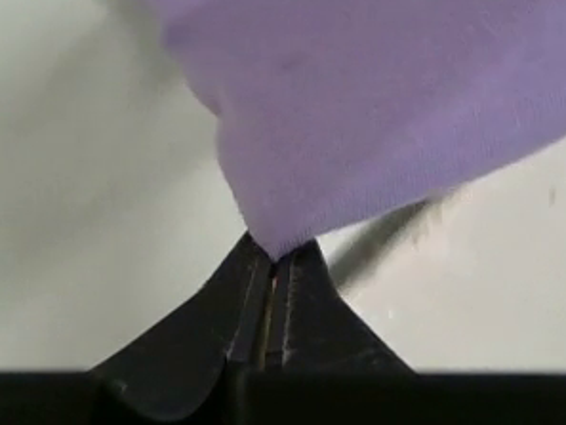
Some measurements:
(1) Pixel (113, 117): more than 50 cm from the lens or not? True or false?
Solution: false
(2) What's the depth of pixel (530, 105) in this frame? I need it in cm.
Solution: The camera is 18.0 cm from pixel (530, 105).
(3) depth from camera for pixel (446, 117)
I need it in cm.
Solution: It's 17.0 cm away.
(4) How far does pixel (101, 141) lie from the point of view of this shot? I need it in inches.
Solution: Its depth is about 9.4 in.
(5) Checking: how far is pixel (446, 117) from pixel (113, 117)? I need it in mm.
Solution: Roughly 113 mm in a straight line.
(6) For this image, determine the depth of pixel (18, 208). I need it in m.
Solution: Estimated at 0.237 m.
